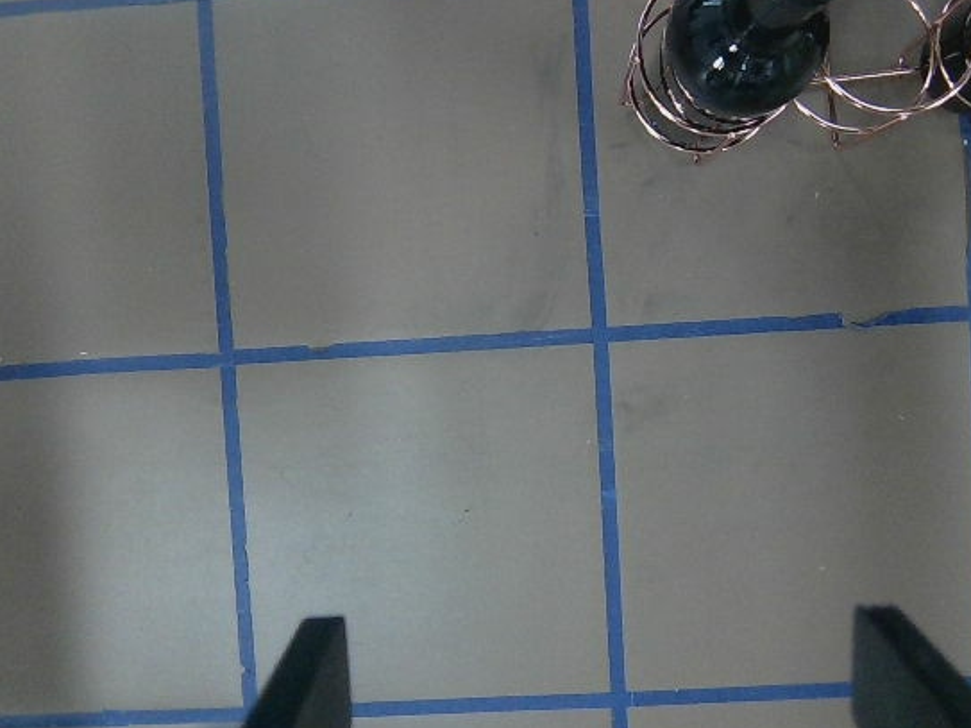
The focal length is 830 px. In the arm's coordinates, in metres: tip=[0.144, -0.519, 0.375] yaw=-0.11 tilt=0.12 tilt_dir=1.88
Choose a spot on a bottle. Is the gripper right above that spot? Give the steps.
Bottle: pixel (750, 29)
Spot straight below the gripper: (583, 424)
Gap right in the picture ≈ 0.068 m
Gap up in the picture ≈ 0.180 m
Picture right, in the arm's axes = (cos(yaw), sin(yaw)) = (cos(-0.11), sin(-0.11)) = (0.994, -0.110)
Picture up, in the arm's axes = (-sin(yaw), cos(yaw)) = (0.110, 0.994)
Move = gap right * picture right + gap up * picture up = 0.068 * (0.994, -0.110) + 0.180 * (0.110, 0.994) = (0.087, 0.171) m
Target = tip + move = (0.144, -0.519) + (0.087, 0.171) = (0.231, -0.348) m
Distance to move = sqrt(0.087^2 + 0.171^2) = 0.192 m
Lined up (within 0.02 m)? 0.192 >= 0.02, so no
